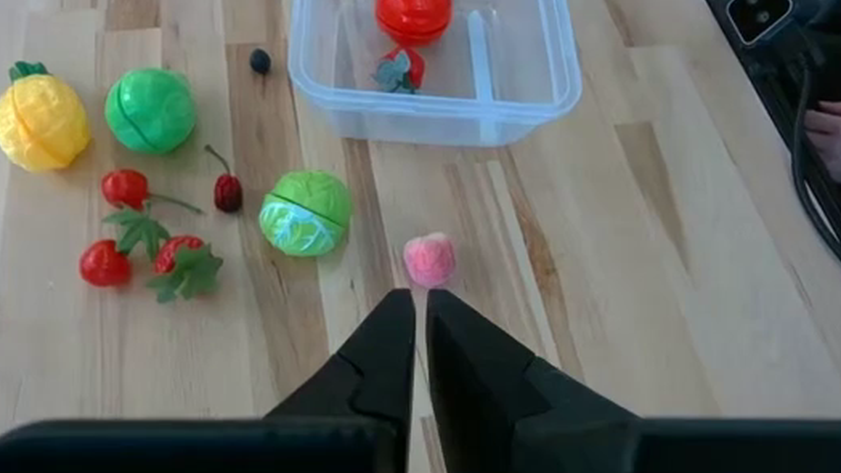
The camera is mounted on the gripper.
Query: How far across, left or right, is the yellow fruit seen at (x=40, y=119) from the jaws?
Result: 0.202 meters to the left.
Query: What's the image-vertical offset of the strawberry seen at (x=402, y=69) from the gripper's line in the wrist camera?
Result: Move 0.035 meters up.
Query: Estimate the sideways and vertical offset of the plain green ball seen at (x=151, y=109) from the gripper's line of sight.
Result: The move is 0.145 meters to the left and 0.016 meters up.
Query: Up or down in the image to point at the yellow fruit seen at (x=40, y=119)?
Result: Up, in its own frame.
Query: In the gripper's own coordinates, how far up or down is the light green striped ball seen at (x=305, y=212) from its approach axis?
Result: In the end effector's frame, the vertical correction needed to align with the light green striped ball seen at (x=305, y=212) is 0.034 meters down.
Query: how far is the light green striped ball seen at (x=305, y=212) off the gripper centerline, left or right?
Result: Best guess: 0.052 meters to the left.
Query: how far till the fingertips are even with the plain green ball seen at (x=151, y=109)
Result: Estimated 0.209 meters.
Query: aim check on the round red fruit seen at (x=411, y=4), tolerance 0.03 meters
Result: nope
